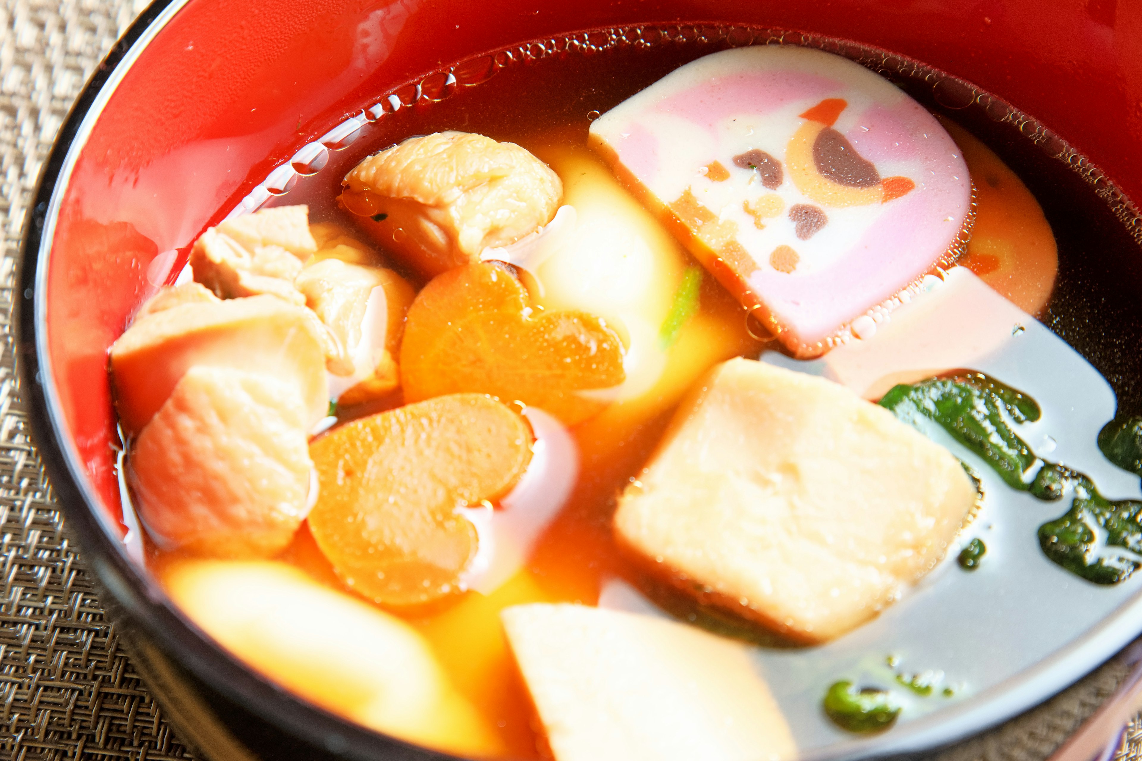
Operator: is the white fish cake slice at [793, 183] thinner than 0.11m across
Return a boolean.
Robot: True
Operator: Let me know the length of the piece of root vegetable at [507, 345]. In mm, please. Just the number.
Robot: 27
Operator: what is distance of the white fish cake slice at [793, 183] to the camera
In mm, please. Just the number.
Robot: 171
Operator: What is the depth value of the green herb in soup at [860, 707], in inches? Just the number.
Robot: 5.3
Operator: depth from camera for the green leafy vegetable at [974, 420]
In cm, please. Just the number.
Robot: 15.2
